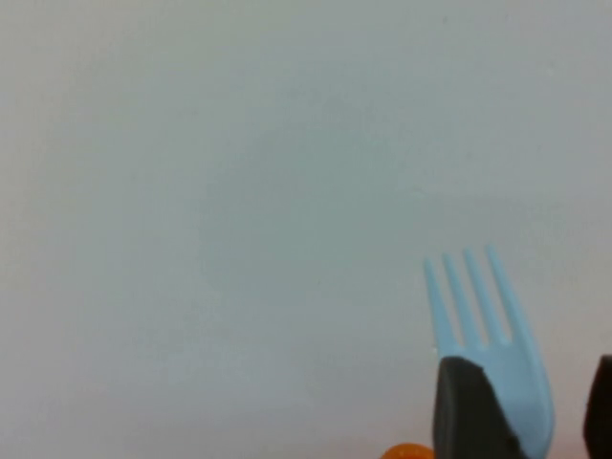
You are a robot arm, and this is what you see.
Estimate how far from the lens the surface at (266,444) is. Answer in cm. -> 31.1cm
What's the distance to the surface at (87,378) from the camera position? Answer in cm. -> 34.6cm
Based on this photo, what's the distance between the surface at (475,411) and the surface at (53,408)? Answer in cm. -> 33.8cm
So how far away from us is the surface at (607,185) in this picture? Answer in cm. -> 21.9cm
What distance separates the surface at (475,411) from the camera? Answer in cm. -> 9.2cm
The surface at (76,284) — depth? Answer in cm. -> 32.9cm
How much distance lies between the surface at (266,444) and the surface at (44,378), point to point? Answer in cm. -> 15.0cm
